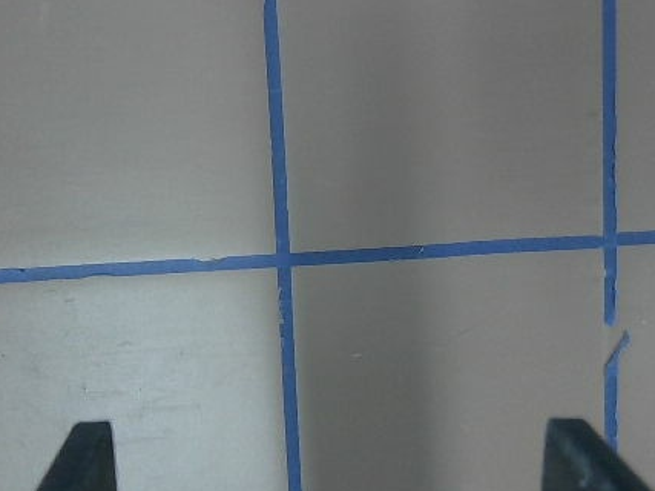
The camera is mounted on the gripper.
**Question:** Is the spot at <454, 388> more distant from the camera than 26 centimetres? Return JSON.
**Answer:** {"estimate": true}

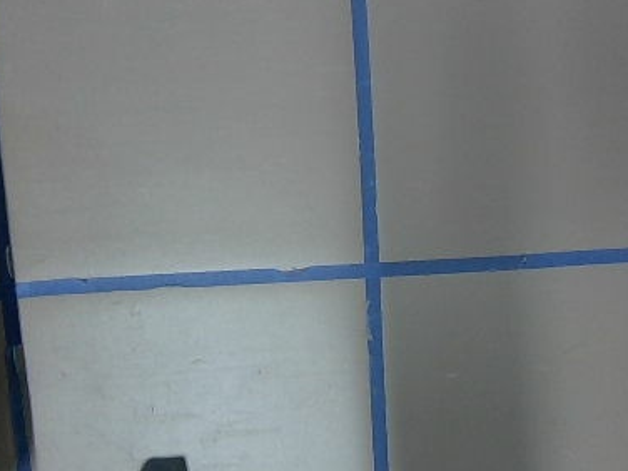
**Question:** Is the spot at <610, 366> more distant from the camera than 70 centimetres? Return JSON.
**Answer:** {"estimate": false}

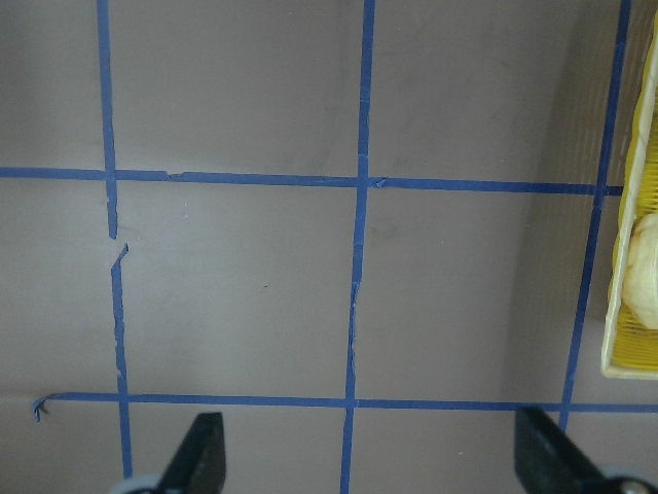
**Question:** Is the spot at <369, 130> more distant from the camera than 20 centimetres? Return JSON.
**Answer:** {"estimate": true}

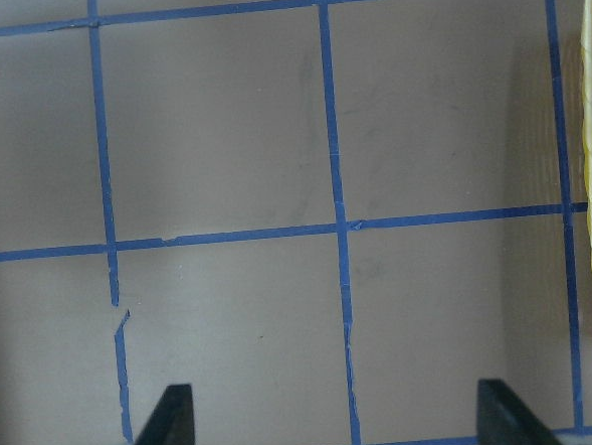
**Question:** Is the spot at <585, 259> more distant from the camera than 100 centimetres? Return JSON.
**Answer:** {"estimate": false}

